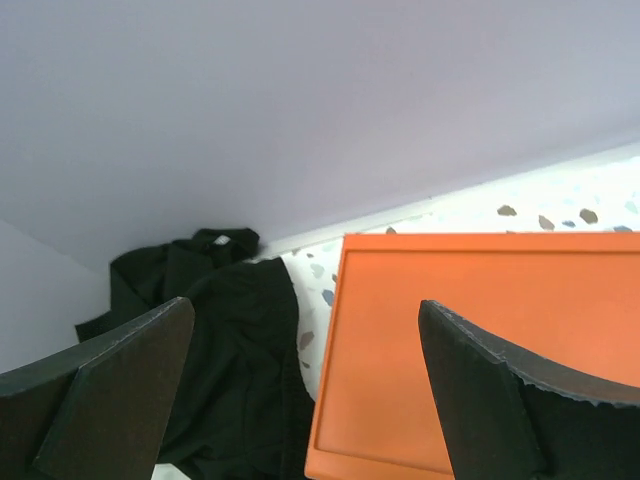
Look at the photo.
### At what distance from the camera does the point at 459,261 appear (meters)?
Close to 0.259 m.

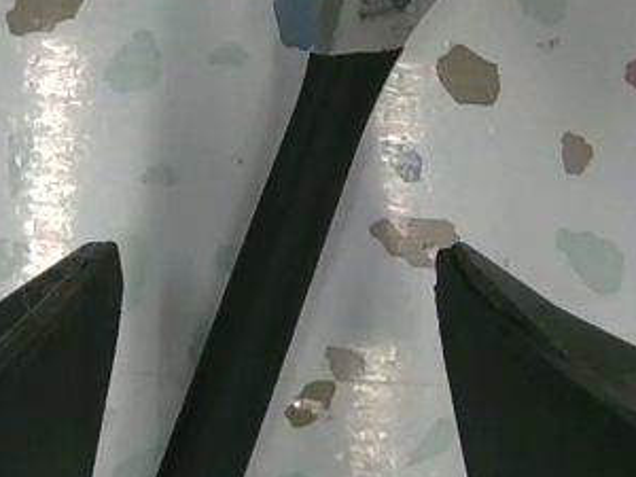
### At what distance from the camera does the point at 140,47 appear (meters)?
Close to 0.183 m.

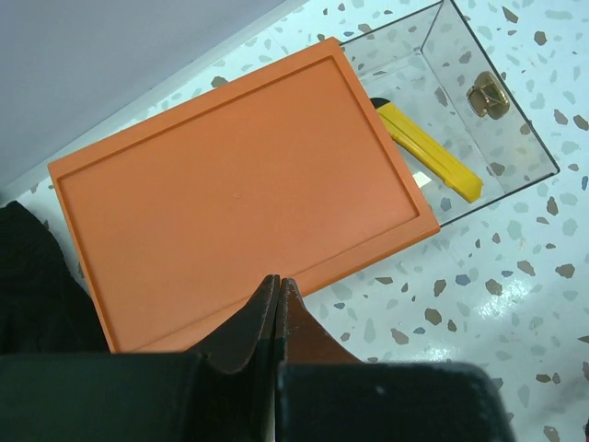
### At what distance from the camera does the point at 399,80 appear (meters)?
Close to 0.416 m.

